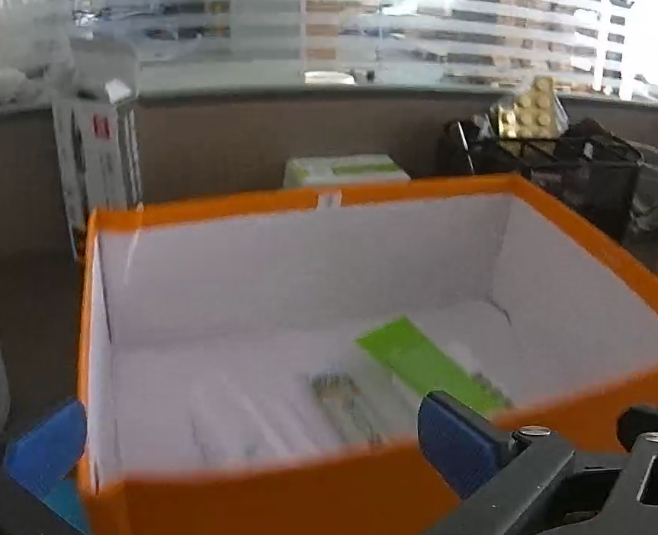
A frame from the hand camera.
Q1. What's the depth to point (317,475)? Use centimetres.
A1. Roughly 17.2 centimetres

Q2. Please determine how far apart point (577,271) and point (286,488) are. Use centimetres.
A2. Roughly 25.2 centimetres

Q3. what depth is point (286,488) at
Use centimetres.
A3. Roughly 17.0 centimetres

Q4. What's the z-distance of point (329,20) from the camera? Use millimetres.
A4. Roughly 440 millimetres

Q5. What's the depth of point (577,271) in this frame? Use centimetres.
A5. Roughly 34.2 centimetres

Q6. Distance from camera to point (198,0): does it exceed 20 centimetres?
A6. Yes

